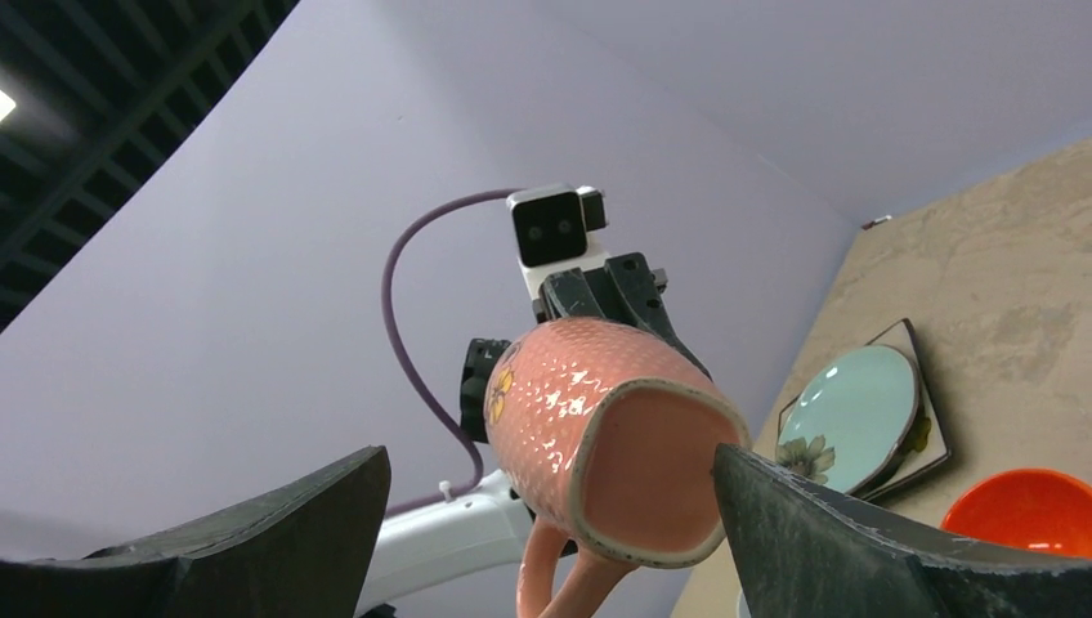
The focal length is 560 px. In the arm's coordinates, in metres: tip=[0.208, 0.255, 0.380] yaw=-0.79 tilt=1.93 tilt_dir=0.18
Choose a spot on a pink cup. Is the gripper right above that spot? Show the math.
Pink cup: at (612, 419)
Spot straight below the gripper: (553, 457)
Gap right in the image ≈ 0.018 m
Gap up in the image ≈ -0.005 m (measured in the arm's xy plane; from this camera angle, the point appears above the landing spot)
Image right, in the arm's axes = (cos(yaw), sin(yaw)) = (cos(-0.79), sin(-0.79)) = (0.704, -0.710)
Image up, in the arm's axes = (-sin(yaw), cos(yaw)) = (0.710, 0.704)
Move = gap right · image right + gap up · image up = 0.018 · (0.704, -0.710) + (-0.005) · (0.710, 0.704) = (0.009, -0.016) m
Target = tip + move = (0.208, 0.255) + (0.009, -0.016) = (0.217, 0.239) m
Length of the move = √(0.009² + (-0.016)²) = 0.018 m
Lined up (within 0.02 m)? 0.018 < 0.02, so yes
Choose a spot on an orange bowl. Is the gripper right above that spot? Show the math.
Orange bowl: at (1025, 509)
Spot straight below the gripper: (553, 457)
Gap right in the image ≈ 0.087 m
Gap up in the image ≈ 0.213 m (measured in the arm's xy plane; from this camera angle, the point appears below the landing spot)
Image right, in the arm's axes = (cos(yaw), sin(yaw)) = (cos(-0.79), sin(-0.79)) = (0.704, -0.710)
Image up, in the arm's axes = (-sin(yaw), cos(yaw)) = (0.710, 0.704)
Move = gap right · image right + gap up · image up = 0.087 · (0.704, -0.710) + 0.213 · (0.710, 0.704) = (0.212, 0.088) m
Target = tip + move = (0.208, 0.255) + (0.212, 0.088) = (0.420, 0.343) m
Length of the move = √(0.212² + 0.088²) = 0.230 m
Lined up (within 0.02 m)? 0.230 ≥ 0.02, so no
